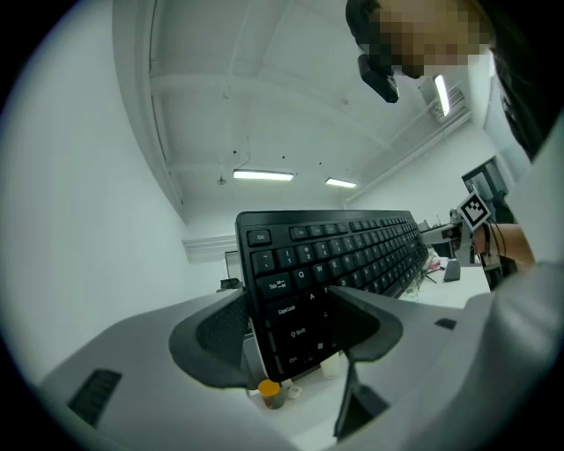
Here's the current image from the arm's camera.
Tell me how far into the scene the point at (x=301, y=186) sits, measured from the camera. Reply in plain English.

Roughly 384 cm.

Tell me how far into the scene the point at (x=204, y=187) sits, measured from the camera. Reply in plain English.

Roughly 282 cm.

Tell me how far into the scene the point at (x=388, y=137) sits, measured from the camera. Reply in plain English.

Roughly 258 cm.

